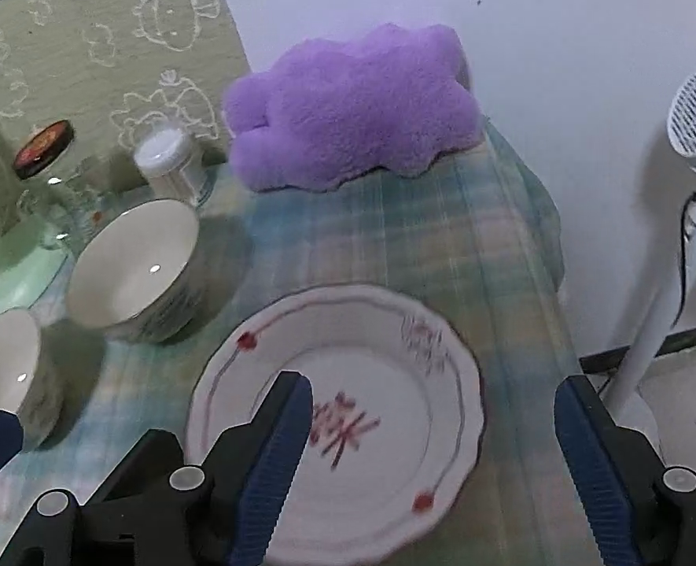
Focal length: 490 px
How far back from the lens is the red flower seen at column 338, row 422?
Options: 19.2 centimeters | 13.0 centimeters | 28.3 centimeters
28.3 centimeters

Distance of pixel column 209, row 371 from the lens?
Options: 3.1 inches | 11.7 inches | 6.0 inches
11.7 inches

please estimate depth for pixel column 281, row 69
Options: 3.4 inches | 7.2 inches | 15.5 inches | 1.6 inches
15.5 inches

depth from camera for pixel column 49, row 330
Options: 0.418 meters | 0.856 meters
0.418 meters

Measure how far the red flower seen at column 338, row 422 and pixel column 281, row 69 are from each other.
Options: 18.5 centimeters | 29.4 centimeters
29.4 centimeters

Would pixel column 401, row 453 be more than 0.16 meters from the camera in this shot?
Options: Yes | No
Yes

